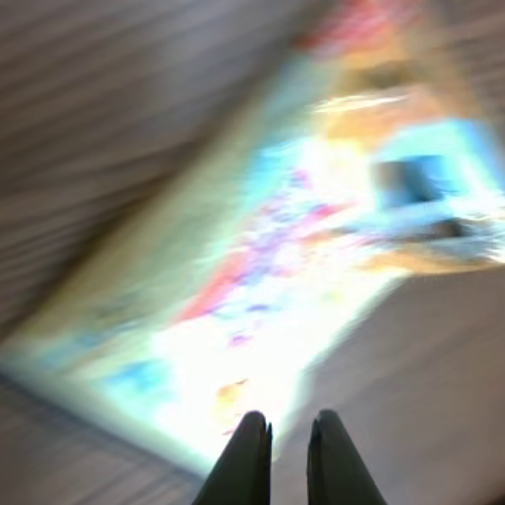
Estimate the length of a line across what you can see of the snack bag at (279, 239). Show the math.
Actual size ≈ 24.7 cm
Endpoints: (41, 395), (478, 110)
Apparent size = √((478 - 41)² + (395 - 110)²) = 522 px
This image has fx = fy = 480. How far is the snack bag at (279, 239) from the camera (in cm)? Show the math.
Distance = focal length · actual size / apparent size = 480 · 24.7 / 522 = 22.7 cm
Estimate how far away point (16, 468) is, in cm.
23.6
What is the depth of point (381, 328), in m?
0.27
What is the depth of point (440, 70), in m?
0.21
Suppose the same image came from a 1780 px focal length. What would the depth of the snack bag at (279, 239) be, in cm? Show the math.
Distance = focal length · actual size / apparent size = 1780 · 24.7 / 522 = 84.2 cm
